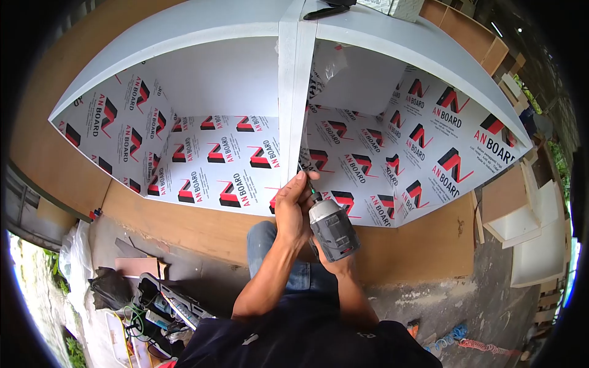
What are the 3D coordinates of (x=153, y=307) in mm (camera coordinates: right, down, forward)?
(-597, 474, 514)

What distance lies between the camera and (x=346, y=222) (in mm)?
299

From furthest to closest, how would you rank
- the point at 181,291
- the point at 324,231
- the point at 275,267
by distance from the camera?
the point at 181,291 > the point at 275,267 > the point at 324,231

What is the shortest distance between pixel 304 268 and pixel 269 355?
40.9 centimetres

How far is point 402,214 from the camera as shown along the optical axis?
2.416 feet

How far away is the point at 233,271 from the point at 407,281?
888mm

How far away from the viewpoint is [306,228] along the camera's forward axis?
0.332m

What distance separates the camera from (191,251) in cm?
81.1

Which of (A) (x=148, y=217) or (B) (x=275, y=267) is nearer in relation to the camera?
(B) (x=275, y=267)

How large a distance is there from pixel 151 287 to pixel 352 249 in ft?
2.600

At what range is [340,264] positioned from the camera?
334 millimetres

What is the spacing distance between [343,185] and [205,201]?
634 mm

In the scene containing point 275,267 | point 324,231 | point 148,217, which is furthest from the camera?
point 148,217

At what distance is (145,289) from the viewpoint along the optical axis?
0.528m

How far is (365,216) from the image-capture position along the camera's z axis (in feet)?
2.633

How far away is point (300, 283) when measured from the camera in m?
0.563

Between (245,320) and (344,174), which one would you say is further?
(344,174)

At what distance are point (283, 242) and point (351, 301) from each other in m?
0.207

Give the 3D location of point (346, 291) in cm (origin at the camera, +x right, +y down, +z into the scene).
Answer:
(10.8, 20.5, 35.7)

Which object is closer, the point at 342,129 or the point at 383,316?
the point at 383,316

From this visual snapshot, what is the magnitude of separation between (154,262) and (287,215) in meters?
0.893

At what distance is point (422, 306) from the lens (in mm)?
739

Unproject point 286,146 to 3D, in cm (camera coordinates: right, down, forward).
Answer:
(-1.6, -8.6, 32.9)
